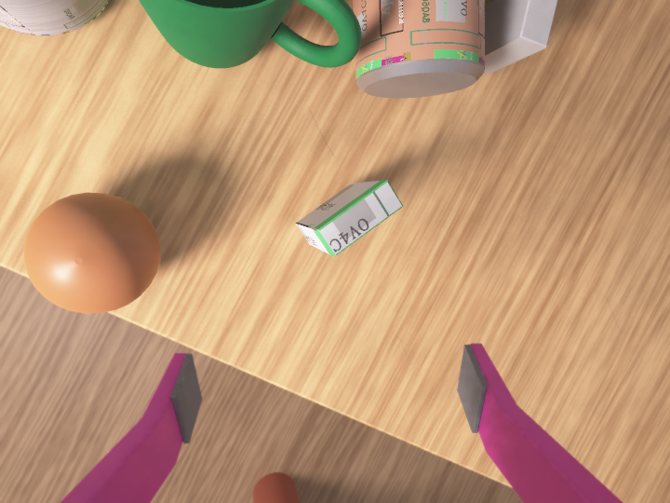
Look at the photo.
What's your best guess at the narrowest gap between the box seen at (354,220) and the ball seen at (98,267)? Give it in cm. 7
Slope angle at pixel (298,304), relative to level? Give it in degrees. 0
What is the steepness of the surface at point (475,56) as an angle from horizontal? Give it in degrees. 31
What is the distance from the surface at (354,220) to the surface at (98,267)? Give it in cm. 11
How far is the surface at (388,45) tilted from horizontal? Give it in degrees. 50
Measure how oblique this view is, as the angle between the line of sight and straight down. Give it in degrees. 16
